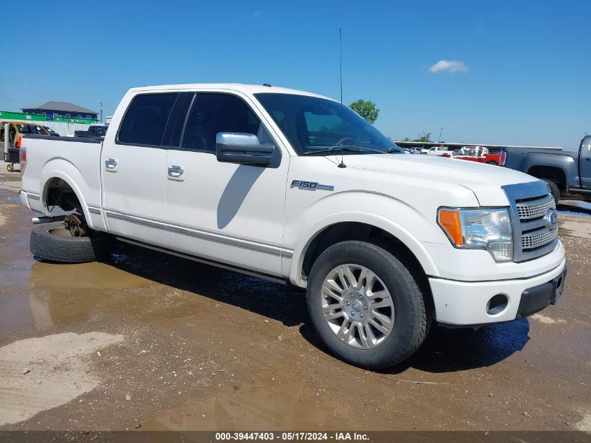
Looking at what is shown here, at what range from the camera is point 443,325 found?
311 cm

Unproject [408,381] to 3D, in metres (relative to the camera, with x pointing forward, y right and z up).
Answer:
(3.31, 0.78, -1.10)

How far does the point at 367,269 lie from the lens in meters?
3.29

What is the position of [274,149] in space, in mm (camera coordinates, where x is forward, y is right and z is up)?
(3793, -165, 566)

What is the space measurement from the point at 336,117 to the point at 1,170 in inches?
752

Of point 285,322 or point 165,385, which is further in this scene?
point 285,322

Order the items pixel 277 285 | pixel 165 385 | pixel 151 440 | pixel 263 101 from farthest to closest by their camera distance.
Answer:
pixel 277 285, pixel 263 101, pixel 165 385, pixel 151 440

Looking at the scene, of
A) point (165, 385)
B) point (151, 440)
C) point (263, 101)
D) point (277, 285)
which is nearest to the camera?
point (151, 440)

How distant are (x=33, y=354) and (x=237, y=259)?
164cm

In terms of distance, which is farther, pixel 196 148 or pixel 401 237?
pixel 196 148

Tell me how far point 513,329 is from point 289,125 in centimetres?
271

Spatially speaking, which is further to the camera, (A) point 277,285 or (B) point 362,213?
(A) point 277,285

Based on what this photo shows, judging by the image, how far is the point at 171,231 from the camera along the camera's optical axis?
176 inches

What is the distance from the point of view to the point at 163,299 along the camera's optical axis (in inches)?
187

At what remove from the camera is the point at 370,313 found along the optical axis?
3.32 m

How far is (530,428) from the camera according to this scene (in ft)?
9.22

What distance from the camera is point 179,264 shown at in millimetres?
6027

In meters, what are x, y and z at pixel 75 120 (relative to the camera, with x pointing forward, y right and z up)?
(52.69, -24.05, 10.99)

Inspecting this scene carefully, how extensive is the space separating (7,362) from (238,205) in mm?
1999

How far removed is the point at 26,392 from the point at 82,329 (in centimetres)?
97

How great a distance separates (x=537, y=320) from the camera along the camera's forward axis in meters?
4.64

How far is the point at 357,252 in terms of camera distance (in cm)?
331

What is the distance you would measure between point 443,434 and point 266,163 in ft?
7.28
